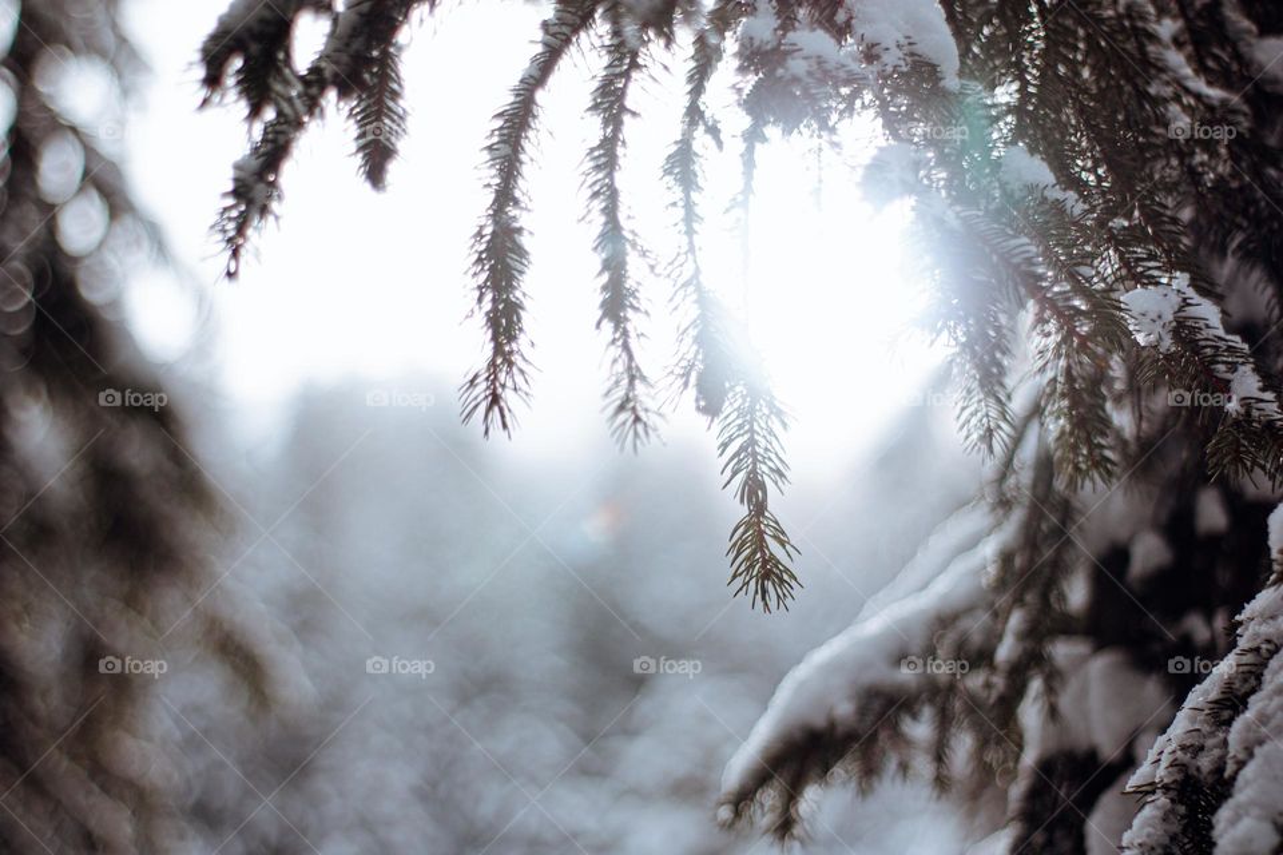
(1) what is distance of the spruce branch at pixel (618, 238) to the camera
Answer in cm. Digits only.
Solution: 53
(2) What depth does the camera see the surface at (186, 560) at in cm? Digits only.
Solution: 73
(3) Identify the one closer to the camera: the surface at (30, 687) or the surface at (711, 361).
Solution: surface at (711, 361)
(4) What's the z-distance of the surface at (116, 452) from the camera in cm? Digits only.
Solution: 71
